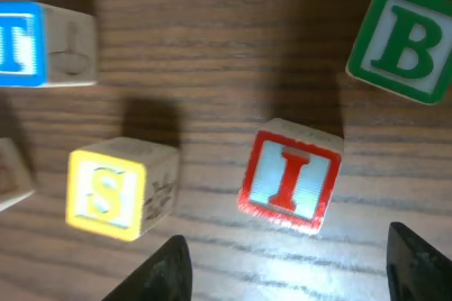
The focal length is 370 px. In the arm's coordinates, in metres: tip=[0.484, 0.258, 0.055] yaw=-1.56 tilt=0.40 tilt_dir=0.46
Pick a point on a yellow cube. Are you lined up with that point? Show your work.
Yellow cube: pixel (121, 169)
Spot straight below the gripper: (292, 226)
Error right in the picture ≈ -0.062 m
Error up in the picture ≈ 0.017 m
Picture right, in the arm's axes = (cos(yaw), sin(yaw)) = (cos(-1.56), sin(-1.56)) = (0.011, -1.000)
Picture up, in the arm's axes = (-sin(yaw), cos(yaw)) = (1.000, 0.011)
Move = error right × picture right + error up × picture up = -0.062 × (0.011, -1.000) + 0.017 × (1.000, 0.011) = (0.016, 0.062) m
Target = tip + move = (0.484, 0.258) + (0.016, 0.062) = (0.500, 0.320) m
Distance to move = √(0.016² + 0.062²) = 0.064 m
Lined up (within 0.02 m)? 0.064 ≥ 0.02, so no
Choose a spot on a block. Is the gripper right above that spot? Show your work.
Block: pixel (419, 27)
Spot straight below the gripper: (292, 226)
Error right in the picture ≈ 0.038 m
Error up in the picture ≈ 0.064 m
Picture right, in the arm's axes = (cos(yaw), sin(yaw)) = (cos(-1.56), sin(-1.56)) = (0.011, -1.000)
Picture up, in the arm's axes = (-sin(yaw), cos(yaw)) = (1.000, 0.011)
Move = error right × picture right + error up × picture up = 0.038 × (0.011, -1.000) + 0.064 × (1.000, 0.011) = (0.064, -0.037) m
Target = tip + move = (0.484, 0.258) + (0.064, -0.037) = (0.548, 0.221) m
Distance to move = √(0.064² + (-0.037)²) = 0.074 m
Lined up (within 0.02 m)? 0.074 ≥ 0.02, so no
